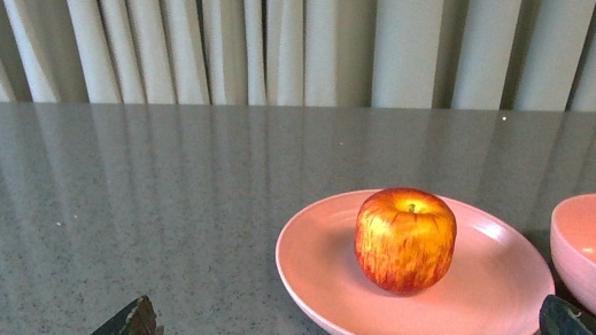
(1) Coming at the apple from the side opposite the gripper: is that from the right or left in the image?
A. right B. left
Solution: A
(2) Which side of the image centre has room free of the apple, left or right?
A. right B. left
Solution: B
